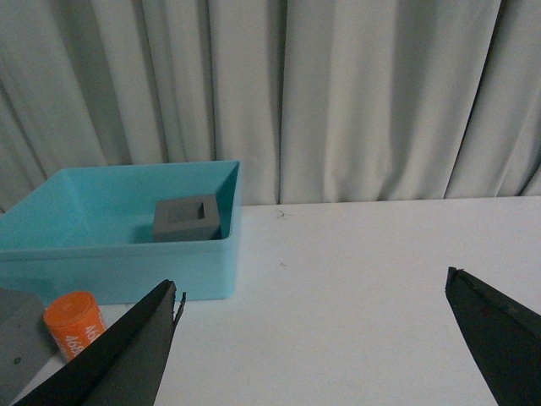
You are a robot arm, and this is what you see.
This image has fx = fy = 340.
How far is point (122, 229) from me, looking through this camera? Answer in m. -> Roughly 0.60 m
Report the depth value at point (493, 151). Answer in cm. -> Roughly 59 cm
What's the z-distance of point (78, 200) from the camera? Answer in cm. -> Roughly 61 cm
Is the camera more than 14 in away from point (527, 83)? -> Yes
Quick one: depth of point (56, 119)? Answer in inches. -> Roughly 22 in
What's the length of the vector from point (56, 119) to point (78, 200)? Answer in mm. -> Roughly 146 mm
